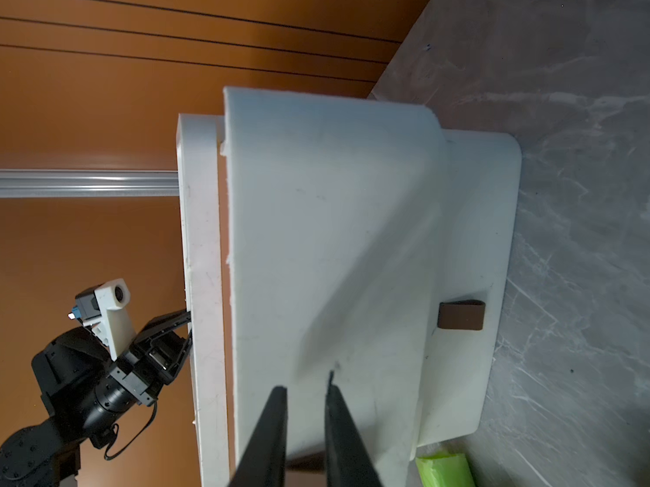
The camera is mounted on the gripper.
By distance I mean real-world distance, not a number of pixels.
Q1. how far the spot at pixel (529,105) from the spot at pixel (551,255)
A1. 0.107 m

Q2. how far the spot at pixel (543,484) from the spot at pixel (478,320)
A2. 0.122 m

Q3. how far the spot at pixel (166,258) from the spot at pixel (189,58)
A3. 0.436 m

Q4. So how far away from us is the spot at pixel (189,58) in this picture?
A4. 0.385 m

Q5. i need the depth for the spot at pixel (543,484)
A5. 0.241 m

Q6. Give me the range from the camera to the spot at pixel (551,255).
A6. 0.225 m

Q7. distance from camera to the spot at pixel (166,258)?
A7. 0.671 m

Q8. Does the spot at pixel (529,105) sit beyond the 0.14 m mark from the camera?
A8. Yes

